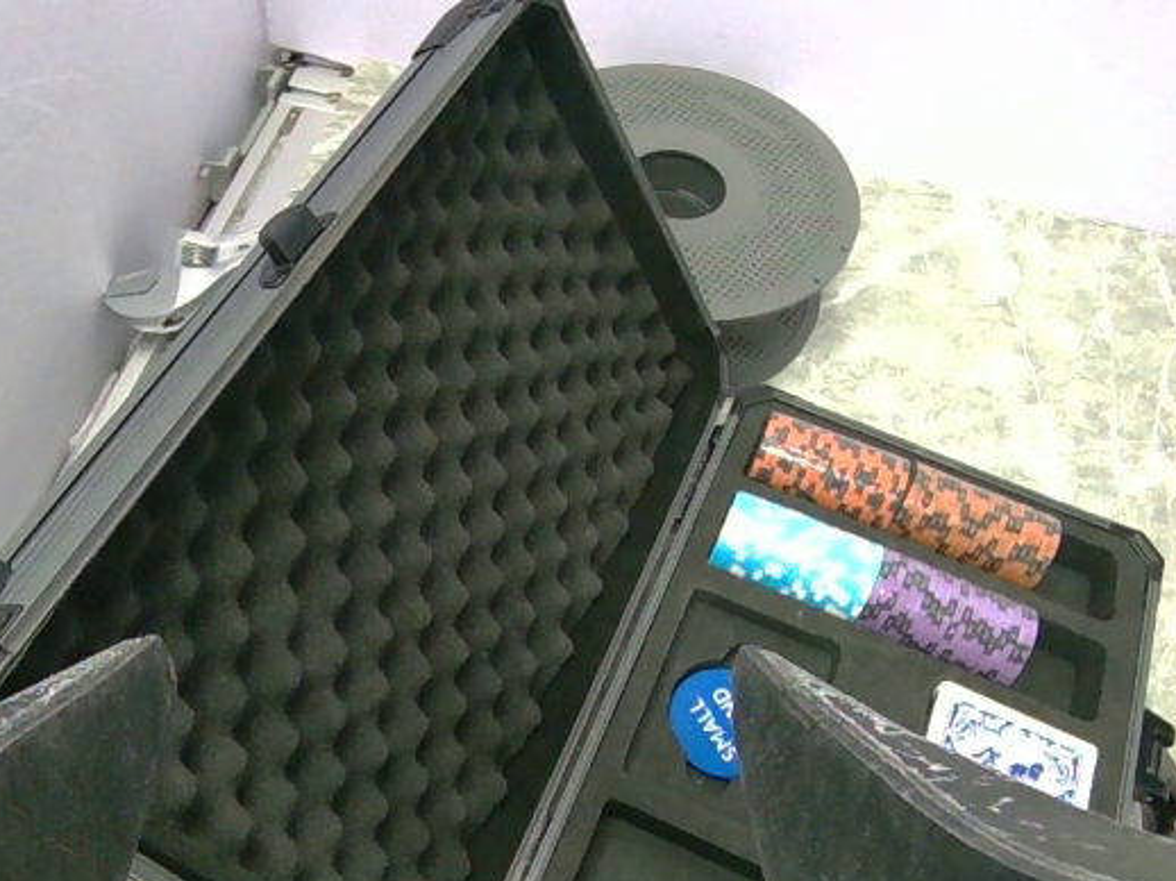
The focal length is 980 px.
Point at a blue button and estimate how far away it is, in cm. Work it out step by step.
Position in the image: (700, 698)
Opposite edges: (699, 671), (707, 775)
Size in pixels = sqrt((707 - 699)^2 + (775 - 671)^2) = 104 px
True size ≈ 4.5 cm
Distance from the camera = focal length * true size / size in pixels = 980 * 4.5 / 104 = 42.4 cm
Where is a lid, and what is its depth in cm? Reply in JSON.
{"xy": [366, 509], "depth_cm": 33.3}
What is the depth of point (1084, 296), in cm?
59.7
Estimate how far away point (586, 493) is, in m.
0.424
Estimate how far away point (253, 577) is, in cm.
30.0
